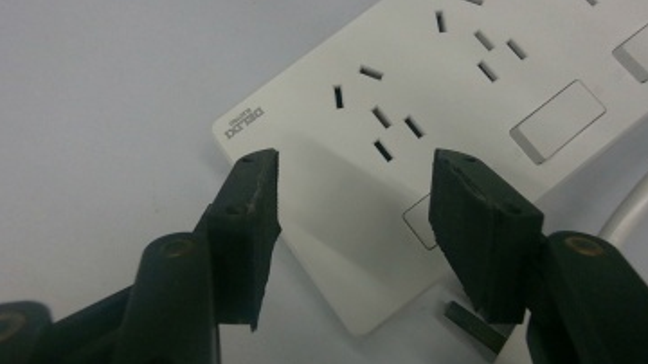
- What's the real length of the rocker switch at column 559, row 121, longest dimension?
- 3 centimeters
- Could you estimate how far the white power strip at column 479, row 76 is from the camera?
(1) 9 centimeters (2) 13 centimeters (3) 6 centimeters (4) 18 centimeters
- 2
- What's the distance to the rocker switch at column 559, row 121 from the camera position?
(1) 24 centimeters (2) 6 centimeters (3) 12 centimeters
- 3
